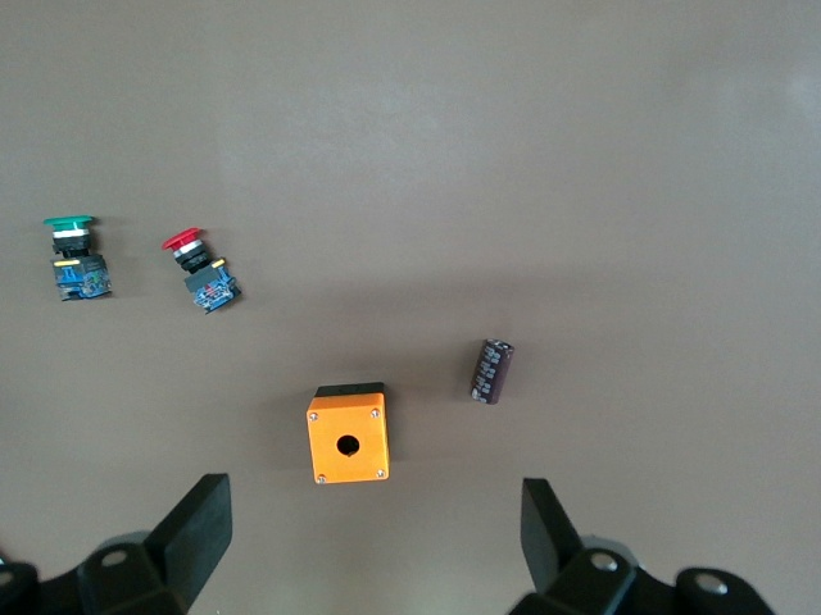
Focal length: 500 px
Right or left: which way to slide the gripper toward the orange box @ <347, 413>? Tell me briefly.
That's left.
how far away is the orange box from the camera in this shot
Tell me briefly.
I'd say 46.9 centimeters.
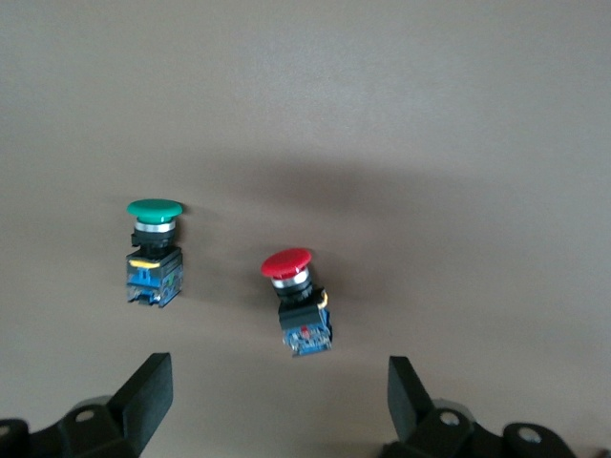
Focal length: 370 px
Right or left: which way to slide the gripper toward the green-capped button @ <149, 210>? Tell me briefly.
That's left.
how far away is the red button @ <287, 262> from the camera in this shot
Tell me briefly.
I'd say 26.8 centimeters.
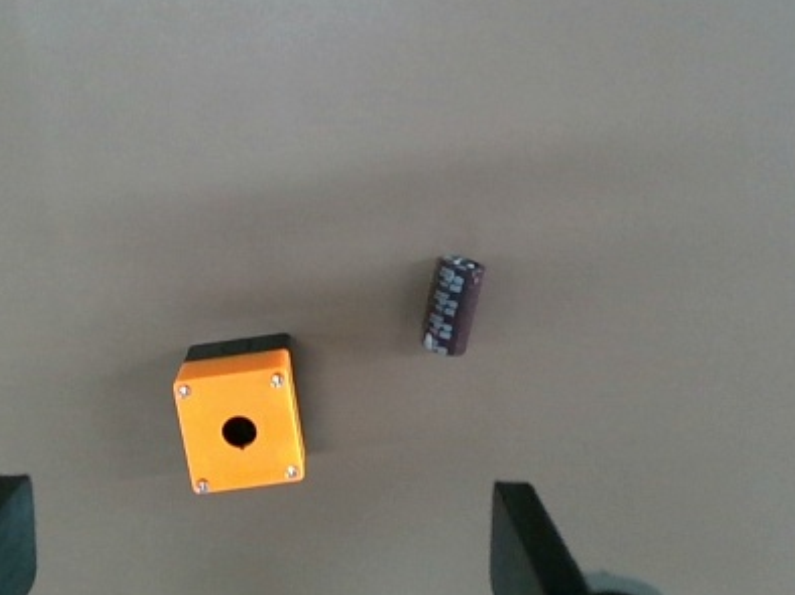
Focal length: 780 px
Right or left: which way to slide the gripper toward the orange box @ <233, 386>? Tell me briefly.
That's left.
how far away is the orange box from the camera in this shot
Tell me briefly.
I'd say 48.4 centimeters.
